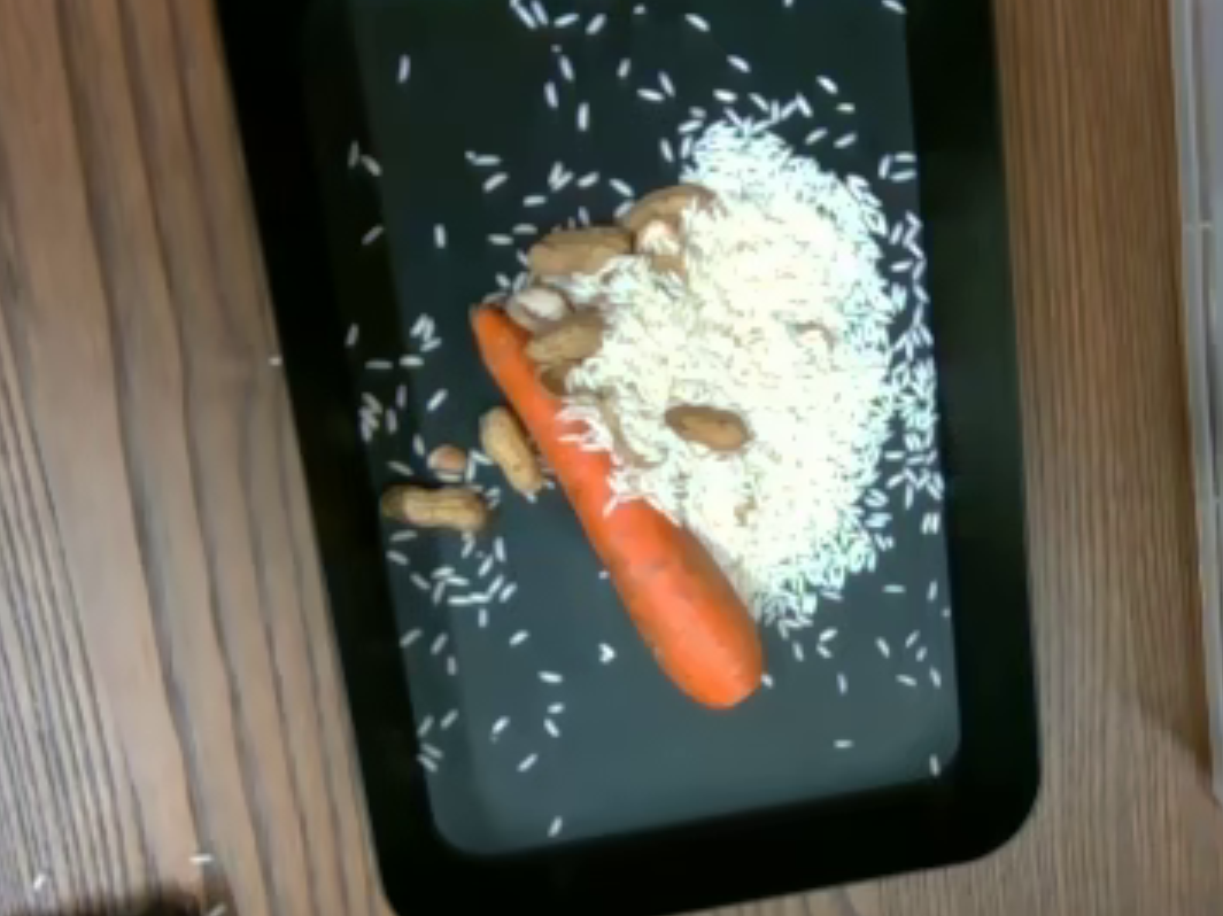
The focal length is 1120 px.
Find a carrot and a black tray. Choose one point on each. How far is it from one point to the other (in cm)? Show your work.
Carrot: at (690, 618), depth ≈ 31.2 cm
Black tray: at (683, 807), depth ≈ 34.6 cm
Offset across the image ≈ 6.0 cm
Depth offset = 34.6 − 31.2 = 3.4 cm
Distance = √(offset across the image² + depth offset²) = √(6.0² + 3.4²) = 6.9 cm
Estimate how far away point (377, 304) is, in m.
0.30
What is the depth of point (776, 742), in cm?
34.7
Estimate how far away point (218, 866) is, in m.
0.33
